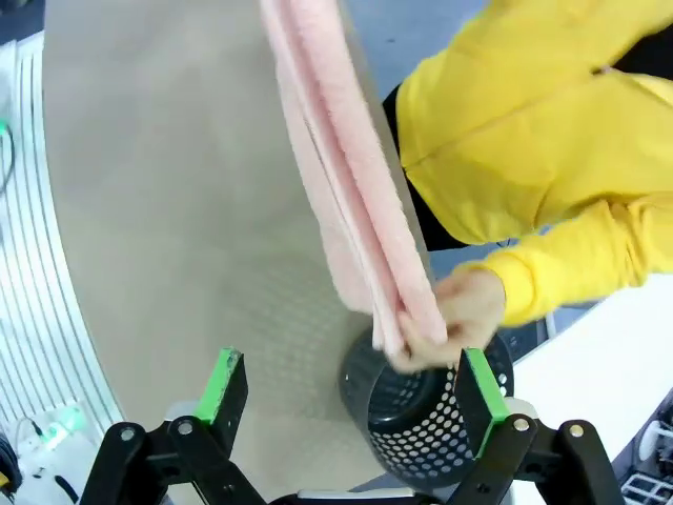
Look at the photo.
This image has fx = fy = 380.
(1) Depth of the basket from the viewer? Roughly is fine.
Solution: Approximately 0.62m.
